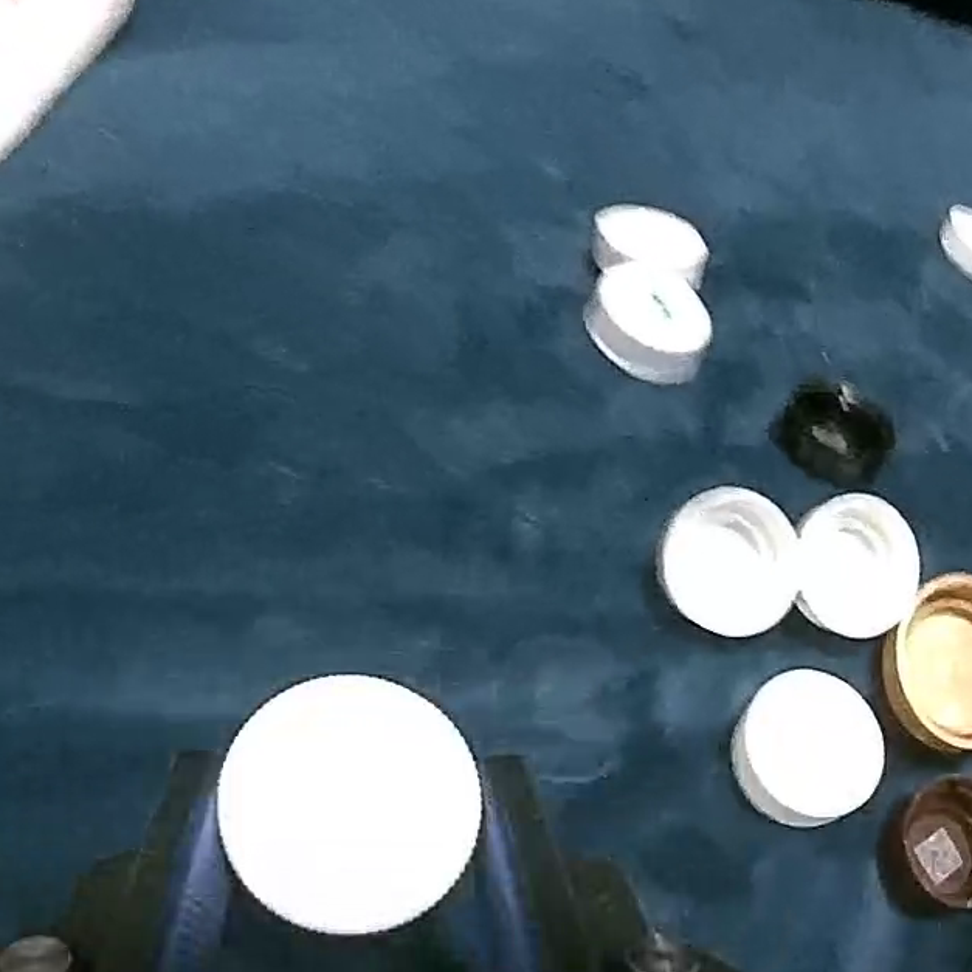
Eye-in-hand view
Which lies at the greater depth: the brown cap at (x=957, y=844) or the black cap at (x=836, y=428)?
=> The black cap
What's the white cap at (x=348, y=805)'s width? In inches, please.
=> 1.4 inches
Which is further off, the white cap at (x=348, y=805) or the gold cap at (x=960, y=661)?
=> The gold cap
